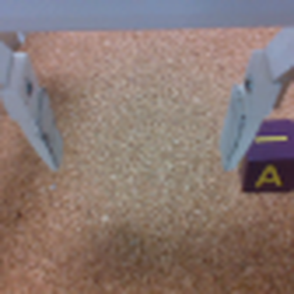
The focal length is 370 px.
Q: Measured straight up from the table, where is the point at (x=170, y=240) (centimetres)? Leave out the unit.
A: 0.0
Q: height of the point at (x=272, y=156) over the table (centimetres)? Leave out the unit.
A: 3.5
